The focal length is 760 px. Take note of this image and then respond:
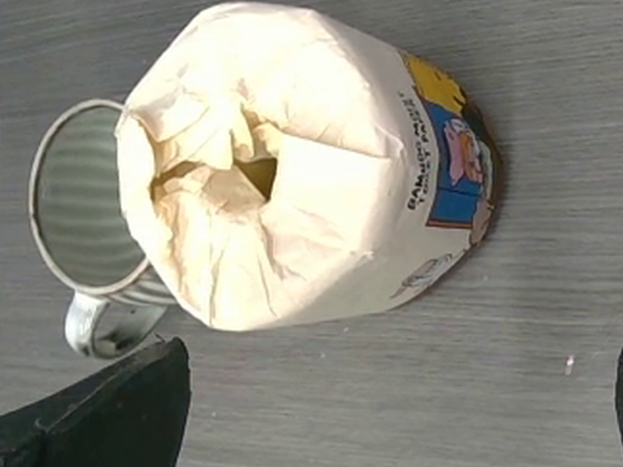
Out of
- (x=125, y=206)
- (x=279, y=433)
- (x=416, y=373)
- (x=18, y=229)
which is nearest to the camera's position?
(x=125, y=206)

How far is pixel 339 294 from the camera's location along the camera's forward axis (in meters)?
0.262

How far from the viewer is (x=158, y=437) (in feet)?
0.443

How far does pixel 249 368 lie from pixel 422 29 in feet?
0.623

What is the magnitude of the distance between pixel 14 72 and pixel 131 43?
0.297 ft

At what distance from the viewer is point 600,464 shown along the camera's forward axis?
307mm

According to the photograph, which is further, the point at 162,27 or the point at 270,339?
the point at 162,27

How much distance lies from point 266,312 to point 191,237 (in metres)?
0.038

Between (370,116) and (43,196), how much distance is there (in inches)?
7.75

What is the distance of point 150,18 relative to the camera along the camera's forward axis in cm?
43.1

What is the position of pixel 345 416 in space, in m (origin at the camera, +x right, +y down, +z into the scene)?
(0.017, 0.090, 0.368)

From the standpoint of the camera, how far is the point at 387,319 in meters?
0.357

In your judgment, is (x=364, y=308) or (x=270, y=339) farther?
(x=270, y=339)

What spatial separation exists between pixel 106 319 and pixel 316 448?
12.1 cm

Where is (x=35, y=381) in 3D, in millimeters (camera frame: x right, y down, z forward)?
(-163, 89, 470)

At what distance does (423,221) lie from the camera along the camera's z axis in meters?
0.261

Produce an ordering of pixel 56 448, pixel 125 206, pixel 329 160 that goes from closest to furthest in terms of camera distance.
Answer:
1. pixel 56 448
2. pixel 329 160
3. pixel 125 206

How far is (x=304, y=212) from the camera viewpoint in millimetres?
248

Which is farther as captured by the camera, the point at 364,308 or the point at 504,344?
the point at 504,344

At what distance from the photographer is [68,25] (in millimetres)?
460

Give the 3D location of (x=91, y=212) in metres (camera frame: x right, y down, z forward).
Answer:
(-0.108, -0.010, 0.392)

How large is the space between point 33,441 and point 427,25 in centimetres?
29.6

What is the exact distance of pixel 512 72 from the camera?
330mm
